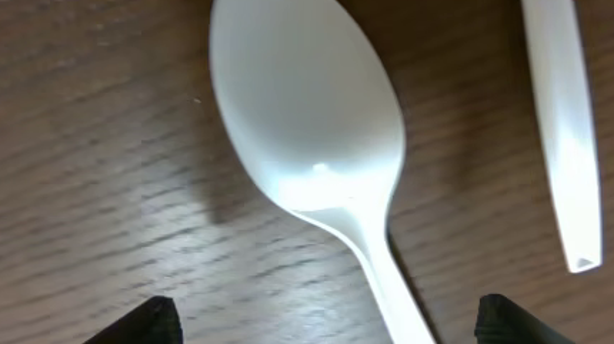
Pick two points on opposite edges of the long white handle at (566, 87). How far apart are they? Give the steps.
True size ≈ 1.1 cm
Edges: (534, 93), (587, 84)
Size in pixels = √((587 − 534)² + (93 − 84)²) = 54 px
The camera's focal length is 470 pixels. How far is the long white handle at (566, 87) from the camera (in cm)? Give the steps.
Depth = focal length × true size / size in pixels = 470 × 1.1 / 54 = 9.6 cm
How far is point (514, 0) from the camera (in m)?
0.099
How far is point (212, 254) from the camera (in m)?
0.119
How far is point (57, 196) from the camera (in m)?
0.111
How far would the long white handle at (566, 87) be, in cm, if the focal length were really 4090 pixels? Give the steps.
Depth = focal length × true size / size in pixels = 4090 × 1.1 / 54 = 83.3 cm
